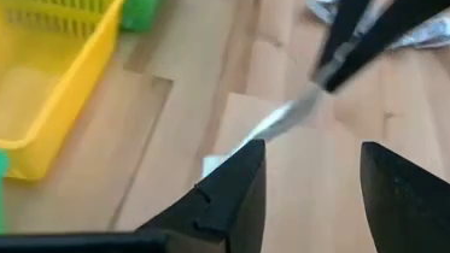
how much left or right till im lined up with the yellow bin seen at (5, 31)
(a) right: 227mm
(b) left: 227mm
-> (b) left: 227mm
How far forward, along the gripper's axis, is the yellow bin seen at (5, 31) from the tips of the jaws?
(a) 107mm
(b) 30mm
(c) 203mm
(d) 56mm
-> (c) 203mm
